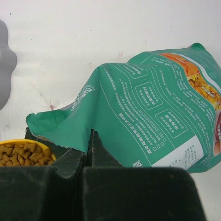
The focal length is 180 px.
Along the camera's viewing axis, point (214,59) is 0.435 m out.
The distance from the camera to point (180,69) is 0.263 m.
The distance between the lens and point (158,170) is 0.034 m.
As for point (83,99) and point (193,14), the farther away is point (193,14).
